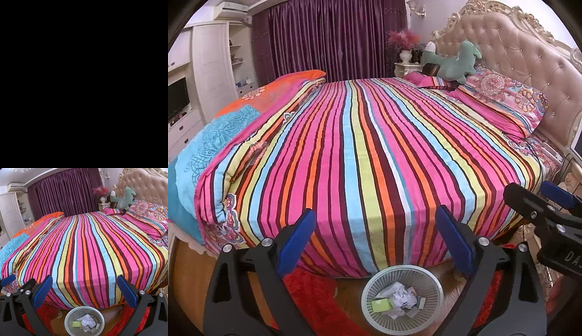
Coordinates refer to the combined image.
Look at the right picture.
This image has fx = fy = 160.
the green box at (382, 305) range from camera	0.39m.
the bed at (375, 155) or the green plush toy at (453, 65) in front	The bed.
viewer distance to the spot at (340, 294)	0.52m.
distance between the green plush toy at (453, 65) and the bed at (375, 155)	1.08m.
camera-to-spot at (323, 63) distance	2.30m.
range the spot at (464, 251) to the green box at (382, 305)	0.53m.
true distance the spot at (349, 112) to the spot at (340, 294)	0.83m.
